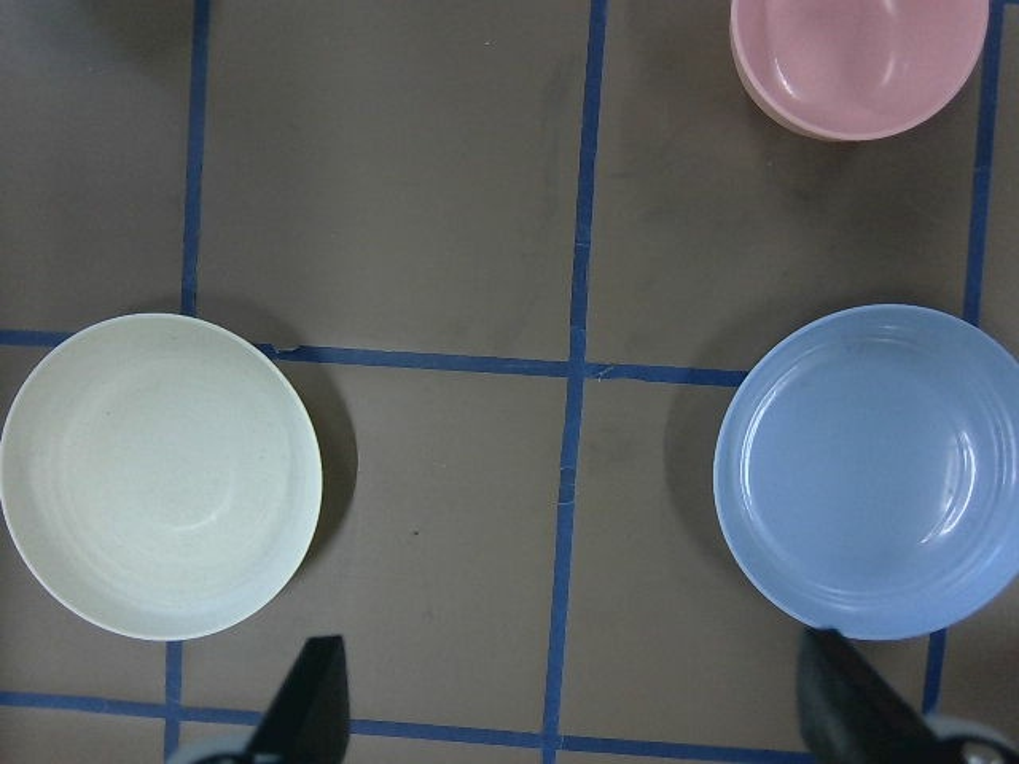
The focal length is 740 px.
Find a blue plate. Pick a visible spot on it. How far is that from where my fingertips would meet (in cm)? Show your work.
Where the fingertips would meet: pixel (567, 648), depth: about 16.0 cm
Blue plate: pixel (866, 470), depth: about 45.6 cm
Forward = object depth - fingertip depth = 45.6 - 16.0 = 29.6 cm
Right of the fingertips: about 20.7 cm
Down from the fingertips: about -0.3 cm
Total distance = sqrt(forward^2 + right^2 + down^2) = sqrt(29.6^2 + 20.7^2 + (-0.3)^2) = 36.1 cm
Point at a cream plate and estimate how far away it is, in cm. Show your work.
Location: (161, 473)
Edges: (161, 314), (161, 640)
Apparent size = 640 - 314 = 326 px
True size: about 20.1 cm
Depth = focal length * true size / apparent size = 740 * 20.1 / 326 = 45.6 cm
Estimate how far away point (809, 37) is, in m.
0.441
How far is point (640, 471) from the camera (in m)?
0.466
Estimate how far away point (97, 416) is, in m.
0.467
